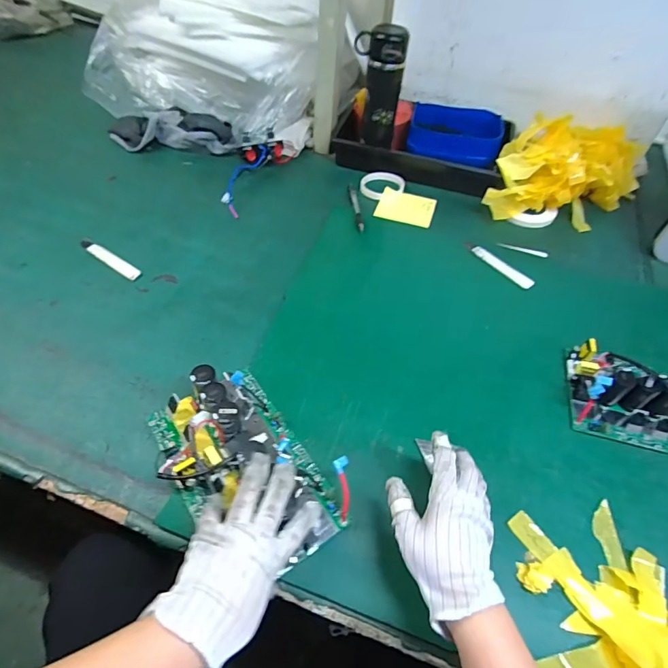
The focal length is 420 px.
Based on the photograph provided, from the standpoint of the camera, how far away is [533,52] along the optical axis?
89.5 centimetres

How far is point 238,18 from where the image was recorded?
0.888 m

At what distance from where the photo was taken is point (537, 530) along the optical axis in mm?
469

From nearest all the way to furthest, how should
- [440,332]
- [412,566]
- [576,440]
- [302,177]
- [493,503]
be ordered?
[412,566], [493,503], [576,440], [440,332], [302,177]

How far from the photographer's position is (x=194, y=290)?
0.674m

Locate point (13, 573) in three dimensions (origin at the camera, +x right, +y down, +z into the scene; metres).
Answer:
(-0.804, 0.599, 1.062)

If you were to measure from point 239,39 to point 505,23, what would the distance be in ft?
1.845

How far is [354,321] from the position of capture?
65.2cm

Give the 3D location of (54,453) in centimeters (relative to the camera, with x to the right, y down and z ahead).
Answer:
(-32.7, 14.0, 49.6)

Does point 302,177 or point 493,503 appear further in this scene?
point 302,177

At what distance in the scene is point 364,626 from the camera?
414mm

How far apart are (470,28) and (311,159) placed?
441 millimetres

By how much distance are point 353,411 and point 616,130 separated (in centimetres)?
85.0

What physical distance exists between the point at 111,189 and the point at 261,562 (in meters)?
0.749

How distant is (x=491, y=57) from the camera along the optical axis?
0.931 metres

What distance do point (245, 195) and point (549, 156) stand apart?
0.581 m

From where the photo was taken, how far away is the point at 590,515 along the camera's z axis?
48.8 cm

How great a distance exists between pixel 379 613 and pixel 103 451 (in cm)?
35.6

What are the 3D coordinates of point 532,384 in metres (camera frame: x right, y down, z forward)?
(0.272, 0.070, 0.581)

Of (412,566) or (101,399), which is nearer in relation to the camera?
(412,566)

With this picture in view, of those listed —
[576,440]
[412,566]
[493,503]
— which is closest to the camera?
[412,566]

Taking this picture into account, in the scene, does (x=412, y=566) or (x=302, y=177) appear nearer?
(x=412, y=566)

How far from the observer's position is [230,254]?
0.728 meters
